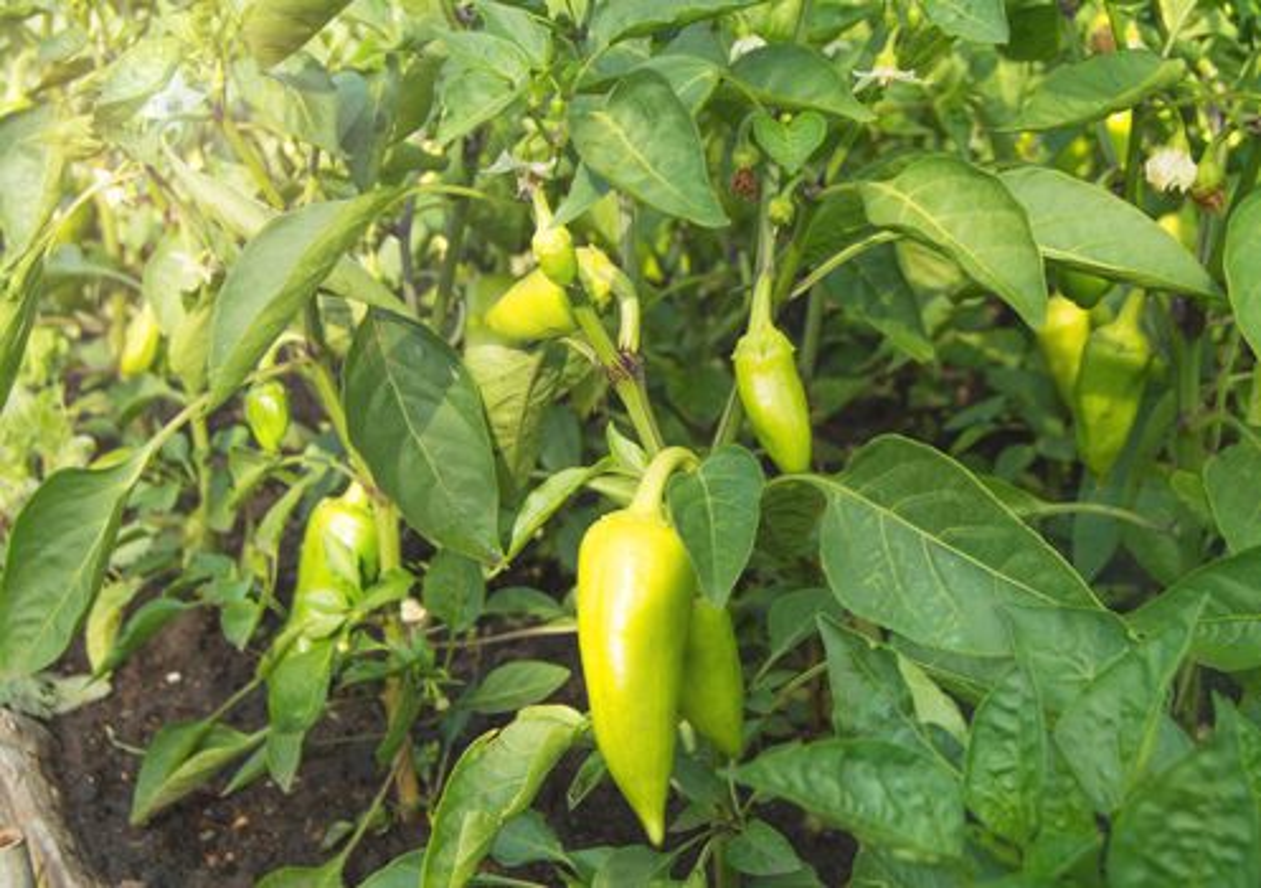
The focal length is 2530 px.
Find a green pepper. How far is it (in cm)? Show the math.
Location: (635, 640)
Opposite edges: (650, 838), (660, 452)
Span in pixels = sqrt((660 - 650)^2 + (838 - 452)^2) = 386 px
True span ≈ 13.0 cm
Distance from the camera = focal length * true span / span in pixels = 2530 * 13.0 / 386 = 85.2 cm
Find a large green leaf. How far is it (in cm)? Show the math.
Location: (934, 551)
Opposite edges: (833, 496), (1097, 605)
Span in pixels = sqrt((1097 - 833)^2 + (605 - 496)^2) = 286 px
True span ≈ 10.0 cm
Distance from the camera = focal length * true span / span in pixels = 2530 * 10.0 / 286 = 88.5 cm
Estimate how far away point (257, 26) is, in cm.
93.4
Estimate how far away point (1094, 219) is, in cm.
89.6
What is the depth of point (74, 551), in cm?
98.6
